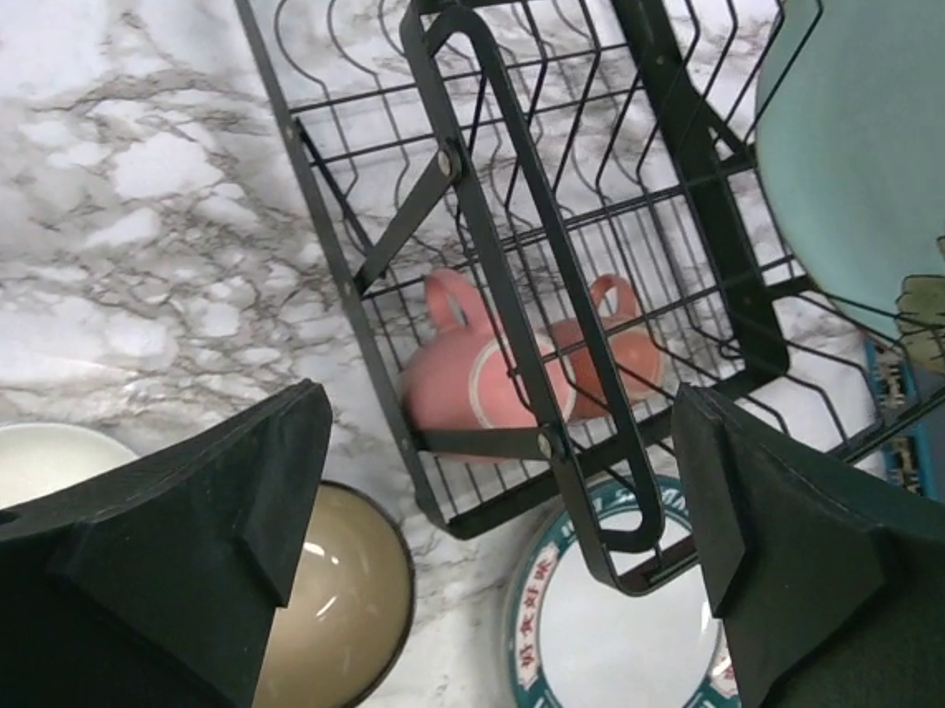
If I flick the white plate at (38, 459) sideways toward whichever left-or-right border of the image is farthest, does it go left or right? Right.
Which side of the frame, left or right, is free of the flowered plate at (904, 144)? Left.
